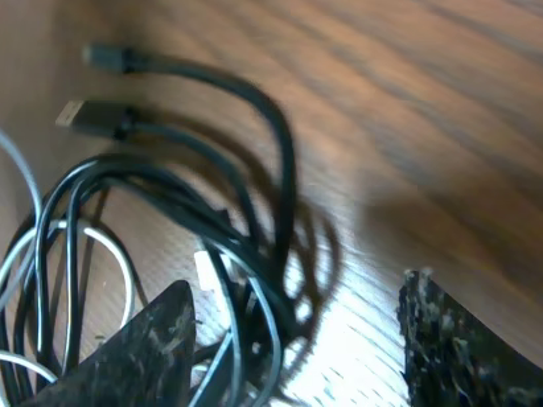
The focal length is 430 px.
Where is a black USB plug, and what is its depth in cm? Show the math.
Position in the image: (101, 118)
Endpoints: (94, 135), (100, 101)
Apparent size = √((100 - 94)² + (135 - 101)²) = 35 px
Real size ≈ 1.6 cm
Depth = focal length · real size / apparent size = 430 · 1.6 / 35 = 19.7 cm
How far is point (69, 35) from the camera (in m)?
0.20
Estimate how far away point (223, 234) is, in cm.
14.5
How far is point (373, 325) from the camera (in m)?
0.13
